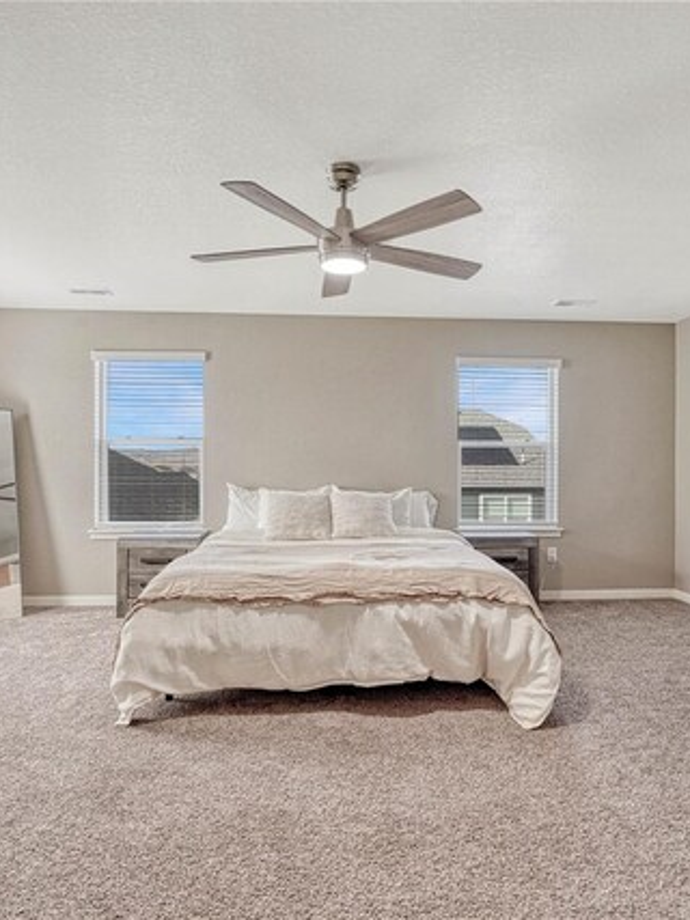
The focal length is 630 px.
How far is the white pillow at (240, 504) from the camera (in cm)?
512.9
